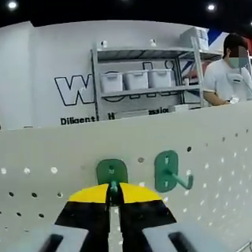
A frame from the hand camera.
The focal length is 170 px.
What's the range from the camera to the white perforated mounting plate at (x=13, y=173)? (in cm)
12.3 cm
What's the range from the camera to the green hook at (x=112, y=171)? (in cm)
13.2 cm
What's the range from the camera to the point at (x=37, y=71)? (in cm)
220.8 cm
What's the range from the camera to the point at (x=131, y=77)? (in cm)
202.9 cm
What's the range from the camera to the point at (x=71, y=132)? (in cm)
13.0 cm
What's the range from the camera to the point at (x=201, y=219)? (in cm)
18.2 cm
